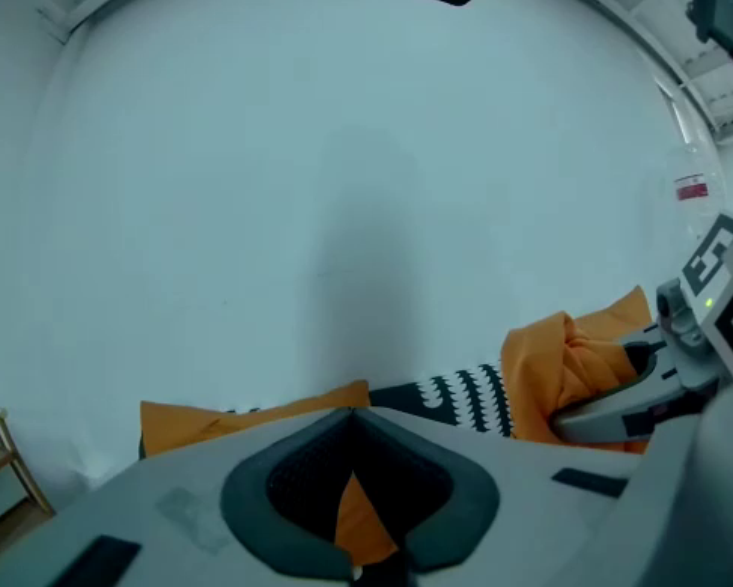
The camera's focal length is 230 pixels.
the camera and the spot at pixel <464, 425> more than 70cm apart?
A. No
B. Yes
A
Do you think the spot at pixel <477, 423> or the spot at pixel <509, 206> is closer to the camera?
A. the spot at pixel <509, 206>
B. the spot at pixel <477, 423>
B
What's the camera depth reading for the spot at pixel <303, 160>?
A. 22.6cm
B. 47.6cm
B
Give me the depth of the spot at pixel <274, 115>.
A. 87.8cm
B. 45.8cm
B
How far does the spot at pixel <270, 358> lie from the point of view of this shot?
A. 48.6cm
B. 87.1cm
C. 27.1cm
A
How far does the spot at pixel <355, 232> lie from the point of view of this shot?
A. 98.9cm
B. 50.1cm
B
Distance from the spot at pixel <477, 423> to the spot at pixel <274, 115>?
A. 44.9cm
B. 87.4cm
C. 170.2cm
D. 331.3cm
B
